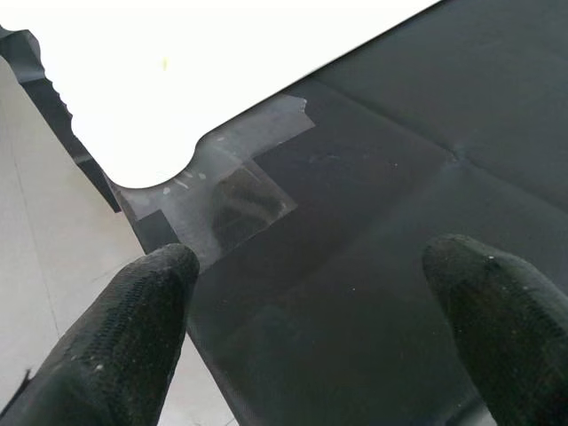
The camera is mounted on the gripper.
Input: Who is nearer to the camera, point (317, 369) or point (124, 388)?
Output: point (124, 388)
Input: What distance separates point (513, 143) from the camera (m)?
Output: 0.218
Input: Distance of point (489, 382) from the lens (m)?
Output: 0.074
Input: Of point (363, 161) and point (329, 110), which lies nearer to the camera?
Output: point (363, 161)
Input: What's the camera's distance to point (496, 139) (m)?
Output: 0.222
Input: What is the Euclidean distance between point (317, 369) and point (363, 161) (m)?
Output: 0.128
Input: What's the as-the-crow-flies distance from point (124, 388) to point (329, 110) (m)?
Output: 0.234
